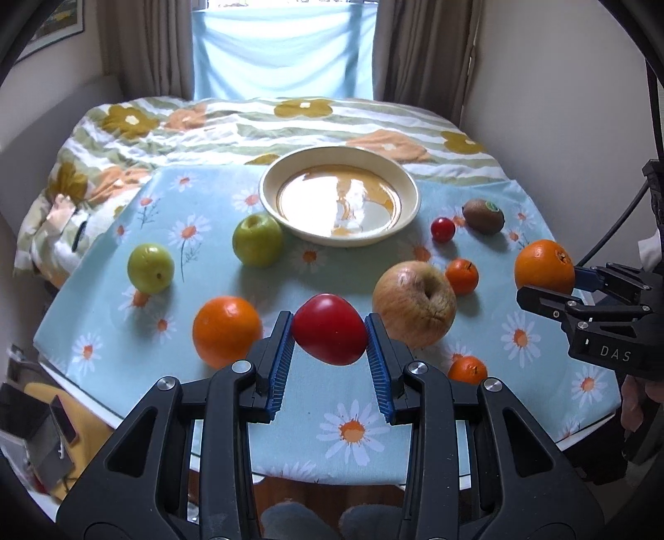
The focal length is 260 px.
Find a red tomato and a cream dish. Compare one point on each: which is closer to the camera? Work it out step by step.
Red tomato: pixel (329, 329), depth ≈ 10.3 cm
Cream dish: pixel (266, 195), depth ≈ 29.0 cm
Depths: 10.3 < 29.0
Closer to the camera: red tomato
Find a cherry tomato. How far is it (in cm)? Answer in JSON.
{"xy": [443, 229], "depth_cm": 28.3}
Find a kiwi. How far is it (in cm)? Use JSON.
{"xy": [482, 215], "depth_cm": 29.8}
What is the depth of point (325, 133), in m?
0.868
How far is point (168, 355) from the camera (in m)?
0.191
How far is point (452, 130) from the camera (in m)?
1.013
